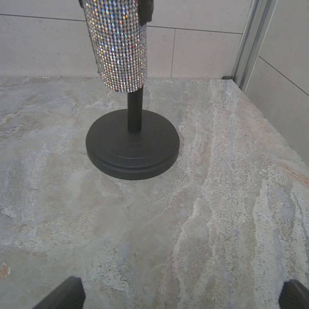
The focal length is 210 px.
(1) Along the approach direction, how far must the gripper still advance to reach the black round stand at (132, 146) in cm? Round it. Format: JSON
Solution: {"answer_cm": 17}
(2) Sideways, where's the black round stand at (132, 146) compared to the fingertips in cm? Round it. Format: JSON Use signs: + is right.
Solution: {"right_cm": -6}
